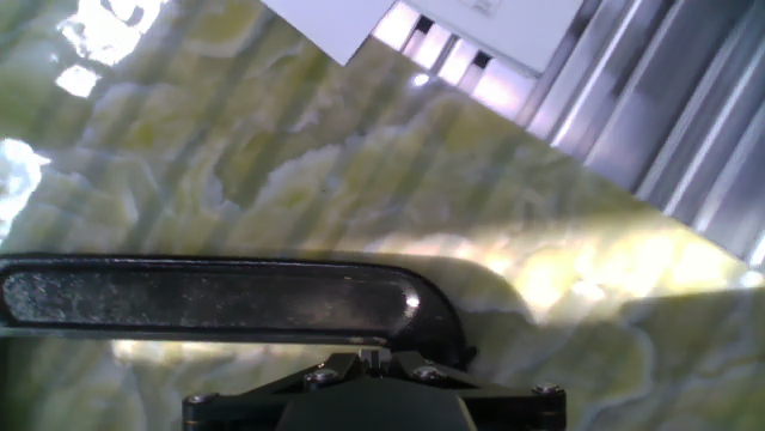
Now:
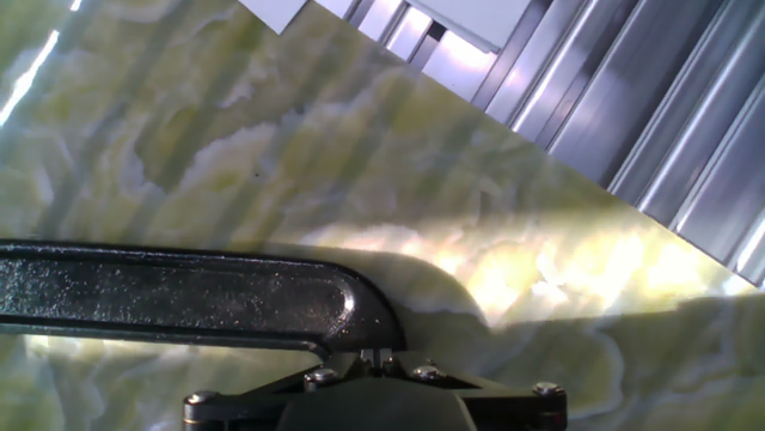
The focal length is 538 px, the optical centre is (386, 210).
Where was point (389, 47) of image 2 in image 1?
[440, 75]
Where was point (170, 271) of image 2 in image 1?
[251, 278]
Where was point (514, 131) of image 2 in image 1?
[553, 146]
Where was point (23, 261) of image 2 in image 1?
[113, 274]
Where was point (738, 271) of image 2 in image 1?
[753, 266]
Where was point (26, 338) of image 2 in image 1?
[113, 343]
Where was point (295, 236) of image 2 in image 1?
[359, 244]
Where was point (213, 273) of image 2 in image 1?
[290, 280]
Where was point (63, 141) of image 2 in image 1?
[149, 164]
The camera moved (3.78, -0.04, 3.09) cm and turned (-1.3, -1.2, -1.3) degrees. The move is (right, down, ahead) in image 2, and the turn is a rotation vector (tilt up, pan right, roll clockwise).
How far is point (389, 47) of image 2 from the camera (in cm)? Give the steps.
Same point in image 1: (440, 75)
Lens distortion: small
With the camera's turn undone = (440, 75) rotated by (1.3, 1.2, 1.3) degrees = (455, 63)
Shift in x = 455 - 389 = 66 px
Pixels from centre = 455 - 386 = 69 px
Depth = (focal length * move right - pixels from centre * move ahead) / shift = (538 * 3.78 - 69 * 3.09) / 66 = (2033.64 - 213.21) / 66 = 1820.43 / 66 = 27.6 cm
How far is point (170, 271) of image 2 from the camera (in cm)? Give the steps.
Same point in image 1: (251, 278)
Lens distortion: small
With the camera's turn undone = (251, 278) rotated by (1.3, 1.2, 1.3) degrees = (262, 262)
Shift in x = 262 - 170 = 92 px
Pixels from centre = 262 - 386 = -124 px
Depth = (focal length * move right - pixels from centre * move ahead) / shift = (538 * 3.78 - (-124) * 3.09) / 92 = (2033.64 - (-383.16)) / 92 = 2416.8 / 92 = 26.3 cm
